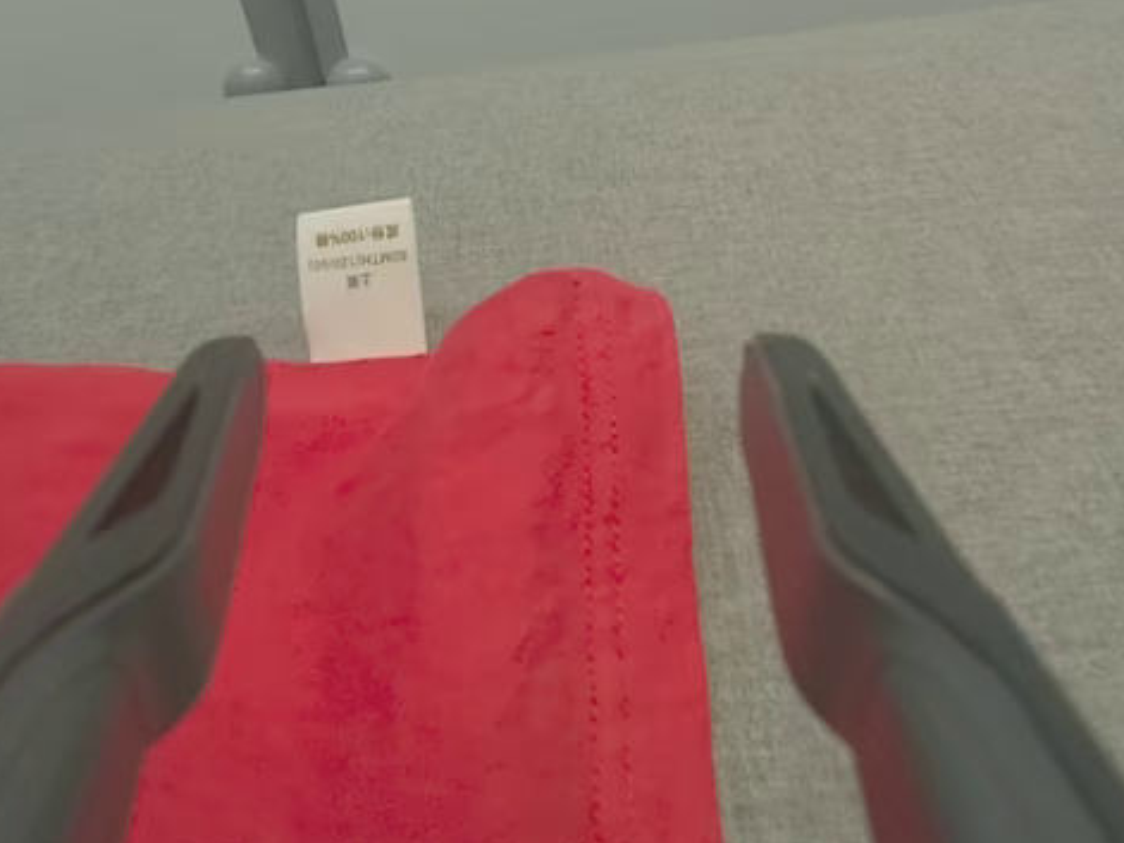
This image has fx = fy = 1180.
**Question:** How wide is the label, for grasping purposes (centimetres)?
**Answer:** Just about 2.5 cm.

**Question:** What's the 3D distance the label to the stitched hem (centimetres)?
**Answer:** Close to 9.6 cm.

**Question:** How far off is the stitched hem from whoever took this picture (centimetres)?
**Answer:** Its depth is about 17.2 cm.

